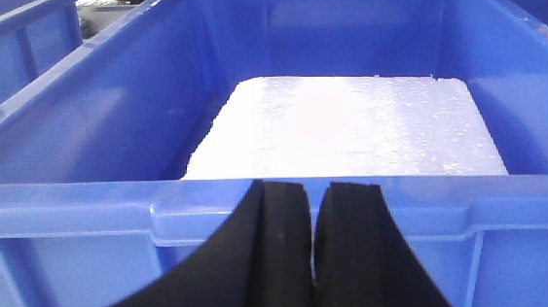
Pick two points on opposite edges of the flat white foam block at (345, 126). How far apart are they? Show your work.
Physical size ≈ 23.8 cm
Opposite edges: (211, 128), (485, 124)
Size in the image = √((485 − 211)² + (128 − 124)²) = 274 px
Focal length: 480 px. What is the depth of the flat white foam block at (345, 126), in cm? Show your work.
Distance from the camera = focal length × physical size / size in the image = 480 × 23.8 / 274 = 41.7 cm
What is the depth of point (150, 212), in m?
0.181
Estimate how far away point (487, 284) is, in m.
0.209
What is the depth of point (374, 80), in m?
0.510
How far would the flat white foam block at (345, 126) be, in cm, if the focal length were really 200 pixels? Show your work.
Distance from the camera = focal length × physical size / size in the image = 200 × 23.8 / 274 = 17.4 cm
